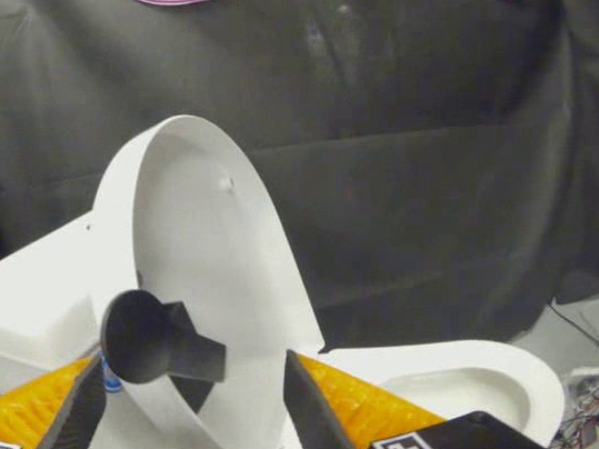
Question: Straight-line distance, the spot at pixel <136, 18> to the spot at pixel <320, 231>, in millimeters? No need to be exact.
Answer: Somewhere around 575 mm.

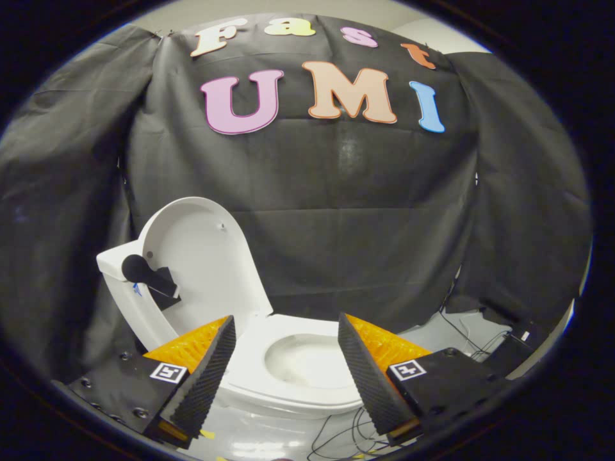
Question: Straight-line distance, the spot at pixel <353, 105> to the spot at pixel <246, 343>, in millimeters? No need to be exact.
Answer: Somewhere around 955 mm.

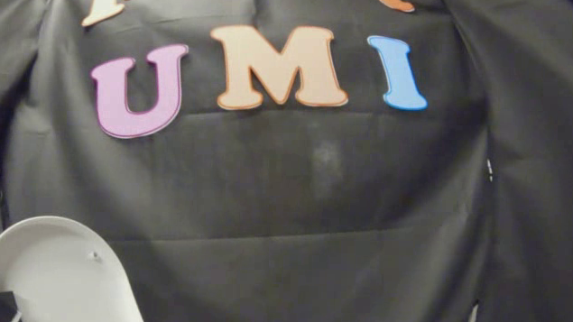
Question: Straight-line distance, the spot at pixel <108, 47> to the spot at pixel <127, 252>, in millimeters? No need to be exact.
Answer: Somewhere around 774 mm.

